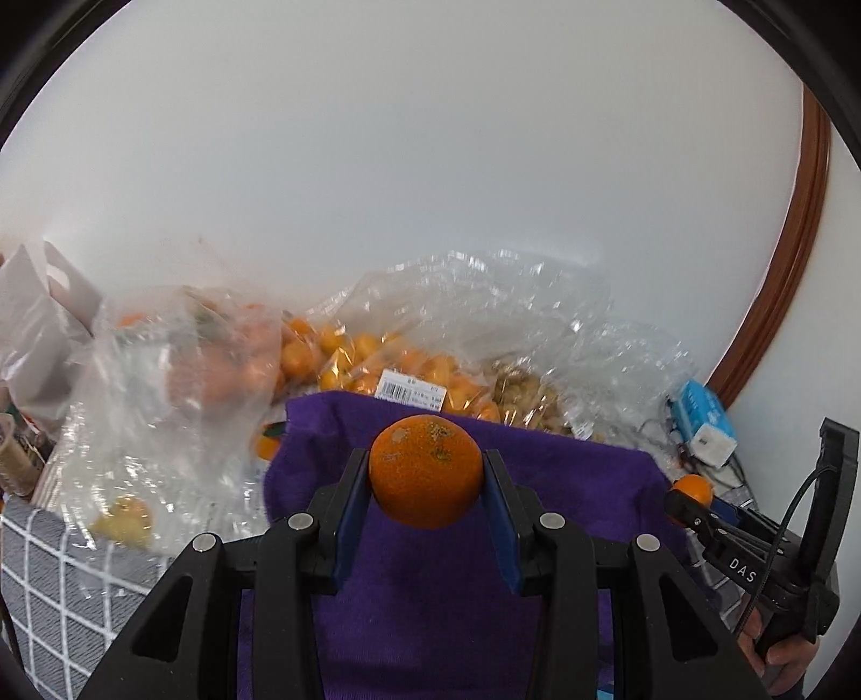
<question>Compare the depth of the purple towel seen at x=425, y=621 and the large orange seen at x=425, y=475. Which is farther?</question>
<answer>The purple towel</answer>
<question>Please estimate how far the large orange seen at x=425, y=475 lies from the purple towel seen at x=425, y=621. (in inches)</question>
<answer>5.2 in</answer>
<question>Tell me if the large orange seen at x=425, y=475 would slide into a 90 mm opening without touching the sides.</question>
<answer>Yep</answer>
